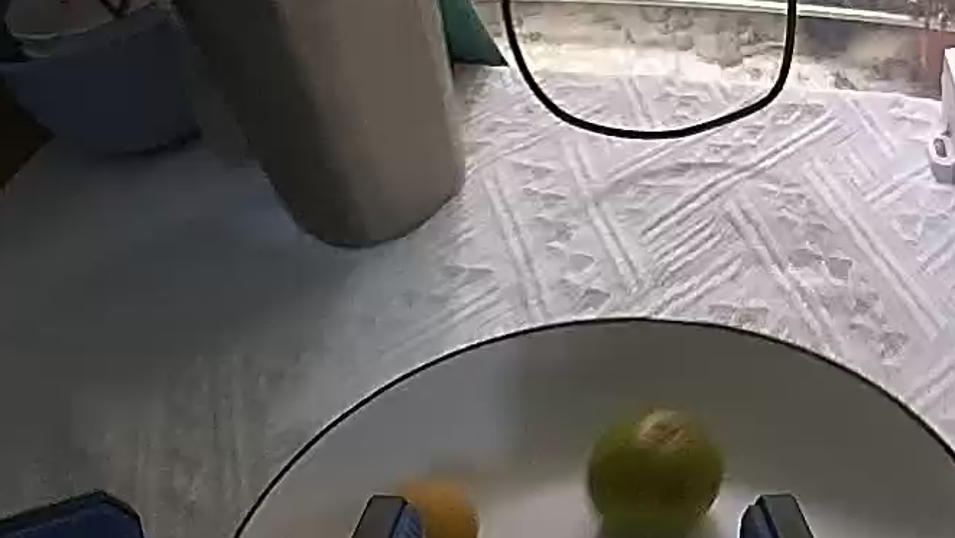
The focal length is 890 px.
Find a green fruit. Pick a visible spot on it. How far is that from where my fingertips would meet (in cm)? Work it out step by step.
Where the fingertips would meet: pixel (586, 528), depth ≈ 12.9 cm
Green fruit: pixel (655, 470), depth ≈ 19.5 cm
Ahead = object depth − fingertip depth = 19.5 − 12.9 = 6.6 cm
Right of the fingertips ≈ 1.6 cm
Down from the fingertips ≈ 0.5 cm
Distance = √(ahead² + right² + down²) = √(6.6² + 1.6² + 0.5²) = 6.8 cm
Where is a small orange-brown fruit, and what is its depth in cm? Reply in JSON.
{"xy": [450, 524], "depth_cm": 20.5}
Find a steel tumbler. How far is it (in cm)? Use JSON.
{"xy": [320, 3], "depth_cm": 24.9}
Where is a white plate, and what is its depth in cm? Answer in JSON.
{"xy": [941, 480], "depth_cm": 18.3}
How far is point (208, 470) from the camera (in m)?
0.25
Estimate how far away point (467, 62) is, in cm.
39.7
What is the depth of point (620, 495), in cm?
19.7
